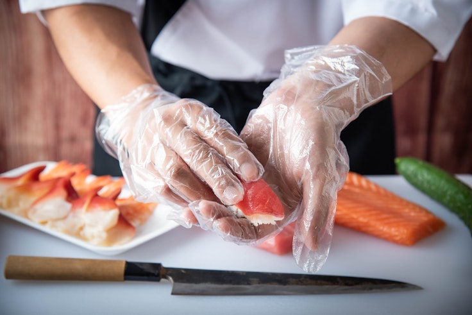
Q1. Given 90 cm, is the wooden knife handle at [63, 269] nearer the camera than that?
Options: Yes | No
A1. Yes

Q2. Given 100 cm, is the transparent plastic glove at [304, 145] nearer the camera than that?
Options: Yes | No
A2. Yes

Q3. Given 28 cm, is the raw tuna piece at [259, 204] nearer the camera than that?
Options: No | Yes
A3. No

Q4. Given 50 cm, is the sashimi knife at [193, 278] nearer the camera than that?
Options: No | Yes
A4. No

Q5. Given 100 cm, is the spot at [144, 76] nearer the camera than that?
Options: No | Yes
A5. Yes

